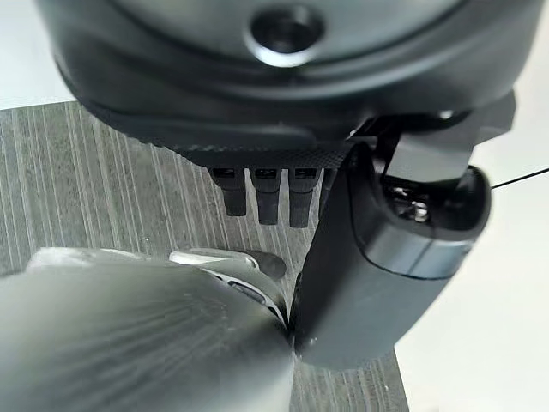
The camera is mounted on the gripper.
A string stretched from point [309, 129] to point [141, 180] would measure 63.3 centimetres.
distance from point [323, 201] to point [388, 75] is roughly 8.1 centimetres
Comparing how far point [217, 236] and point [309, 129] are from the camera, the farther is point [217, 236].
As for point [51, 397] and point [532, 270], the farther away is point [532, 270].
